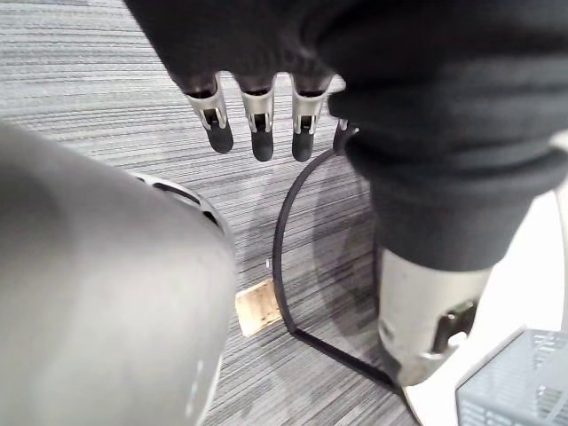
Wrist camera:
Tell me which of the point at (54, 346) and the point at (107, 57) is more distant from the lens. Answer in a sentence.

Of the point at (54, 346) and the point at (107, 57), the camera is farther from the point at (107, 57).

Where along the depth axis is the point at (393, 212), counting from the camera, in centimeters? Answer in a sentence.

From the lens, the point at (393, 212) is about 7.1 centimeters away.

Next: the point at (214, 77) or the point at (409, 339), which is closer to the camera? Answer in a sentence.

In the comparison between the point at (214, 77) and the point at (409, 339), the closer to the camera is the point at (409, 339).

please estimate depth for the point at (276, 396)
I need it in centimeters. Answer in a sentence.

The point at (276, 396) has a depth from the camera of 64.3 centimeters.

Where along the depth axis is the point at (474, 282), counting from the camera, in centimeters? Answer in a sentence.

The image puts the point at (474, 282) at a depth of 7.3 centimeters.

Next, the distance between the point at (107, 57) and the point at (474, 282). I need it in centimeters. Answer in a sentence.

Going straight from the point at (107, 57) to the point at (474, 282) covers 68.2 centimeters.

